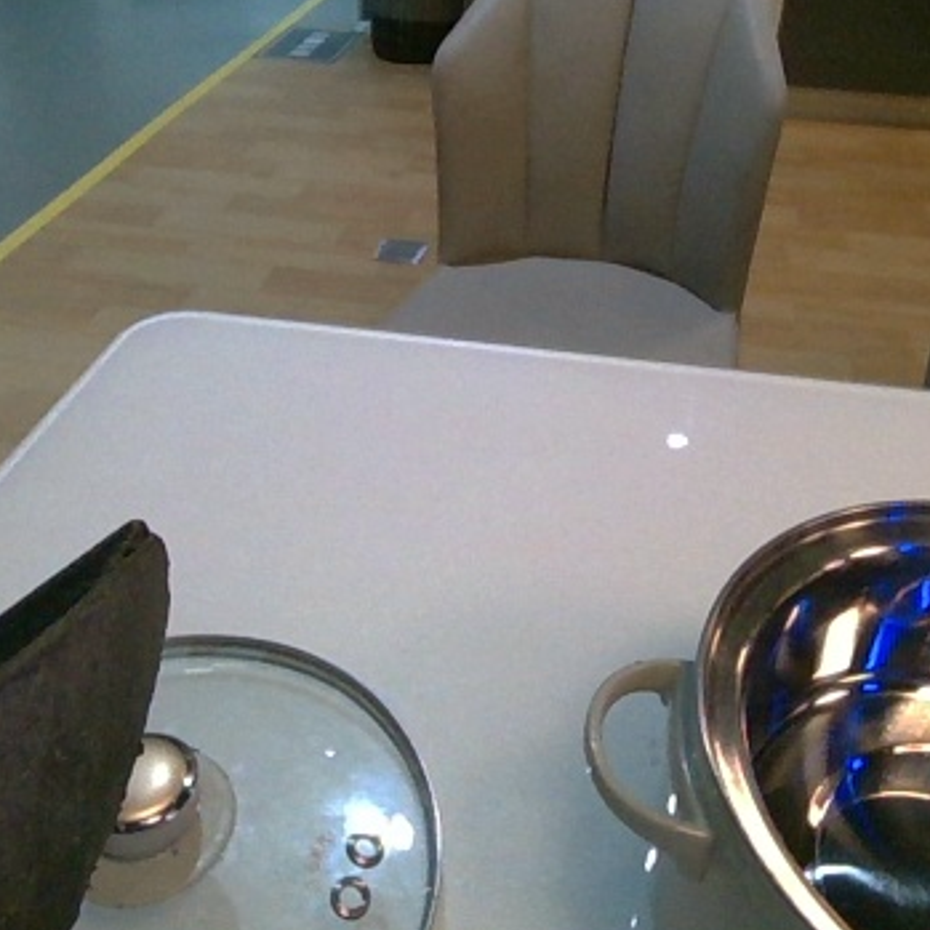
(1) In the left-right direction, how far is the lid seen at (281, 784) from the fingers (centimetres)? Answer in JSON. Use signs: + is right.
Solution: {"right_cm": -10.9}
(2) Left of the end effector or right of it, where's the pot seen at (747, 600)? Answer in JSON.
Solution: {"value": "right"}
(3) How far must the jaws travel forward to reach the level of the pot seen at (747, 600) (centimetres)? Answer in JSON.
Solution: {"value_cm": 22.5}
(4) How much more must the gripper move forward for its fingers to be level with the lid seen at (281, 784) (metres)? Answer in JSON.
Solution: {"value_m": 0.238}
